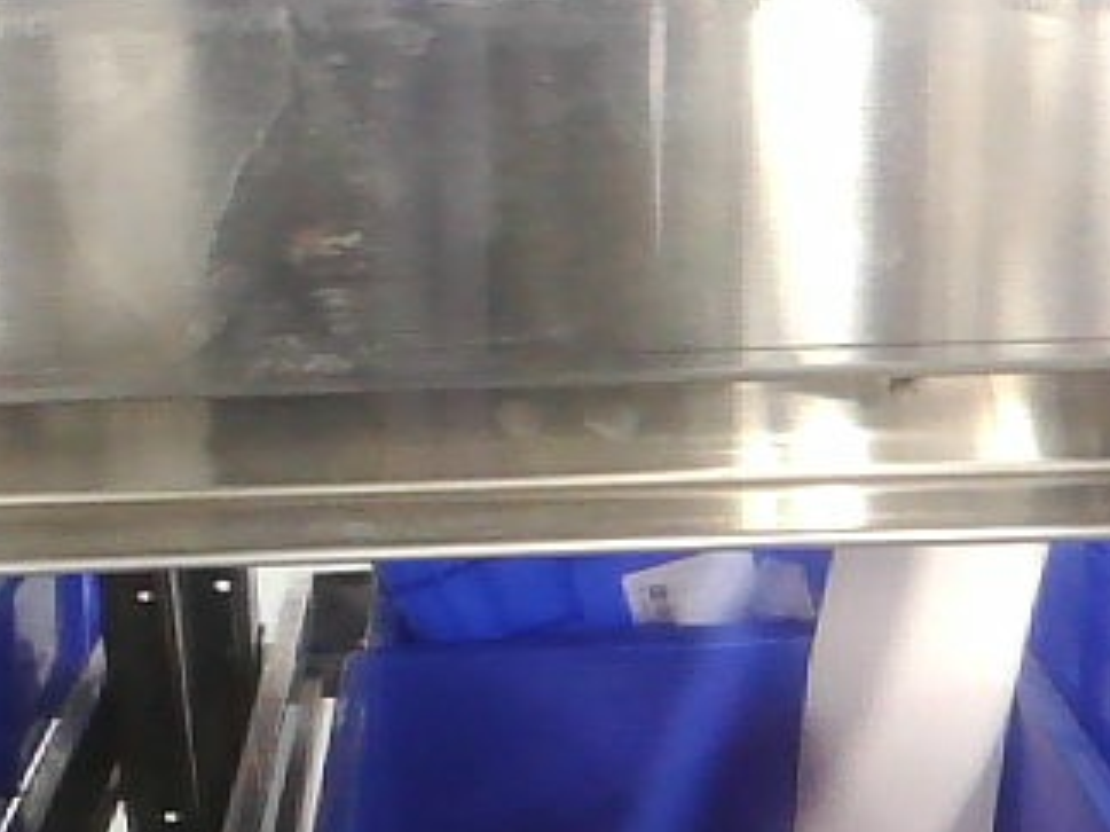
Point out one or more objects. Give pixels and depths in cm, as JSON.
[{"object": "blue bin with red bag", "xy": [469, 792], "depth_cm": 90.7}]
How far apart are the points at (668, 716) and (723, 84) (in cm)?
66.9
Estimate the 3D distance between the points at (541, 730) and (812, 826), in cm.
15.4
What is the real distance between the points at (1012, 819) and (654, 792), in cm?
18.5
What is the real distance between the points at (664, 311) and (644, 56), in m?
0.041
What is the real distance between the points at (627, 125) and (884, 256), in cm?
4.8
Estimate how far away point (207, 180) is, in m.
0.270
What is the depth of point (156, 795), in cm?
128.3
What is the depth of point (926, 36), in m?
0.269
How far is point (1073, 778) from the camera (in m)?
0.765
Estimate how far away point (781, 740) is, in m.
0.893
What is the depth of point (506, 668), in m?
0.897
